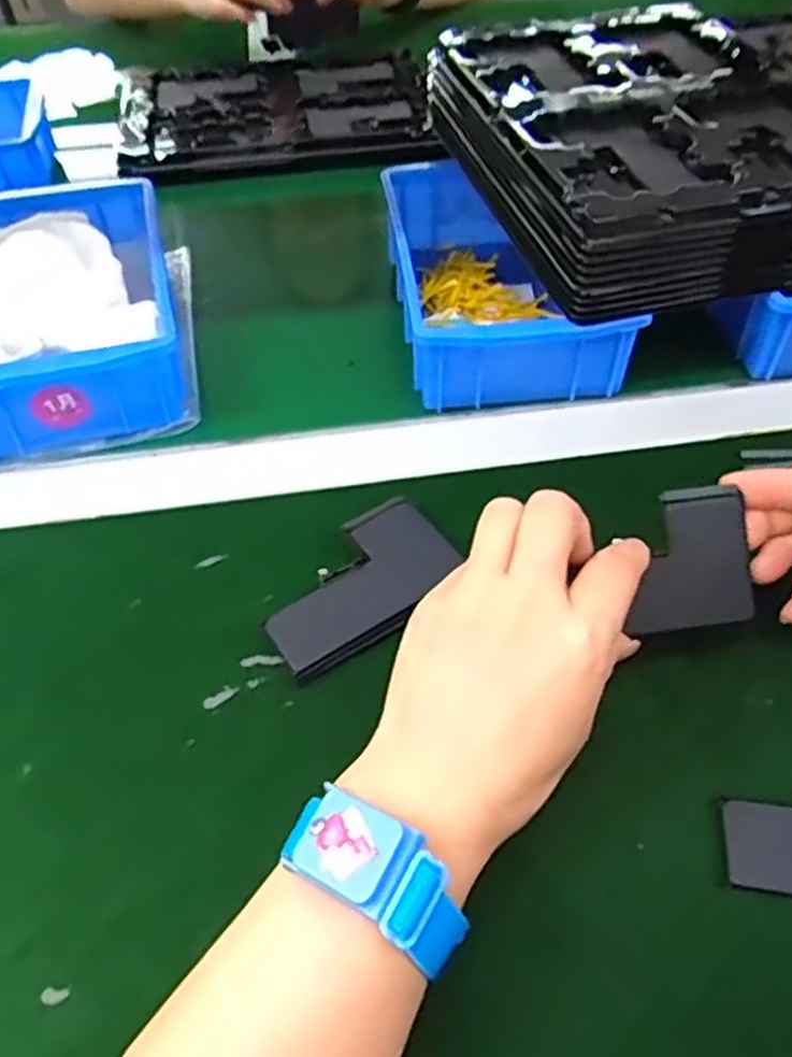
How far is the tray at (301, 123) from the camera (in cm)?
74.8
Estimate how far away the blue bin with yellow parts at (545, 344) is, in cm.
50.8
